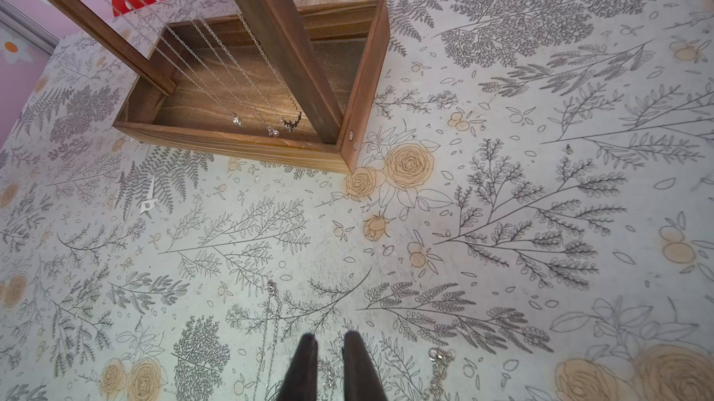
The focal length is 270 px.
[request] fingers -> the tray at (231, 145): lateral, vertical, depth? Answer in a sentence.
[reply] My fingers reach the tray at (231, 145) once I move 91mm to the left, 21mm up and 176mm forward.
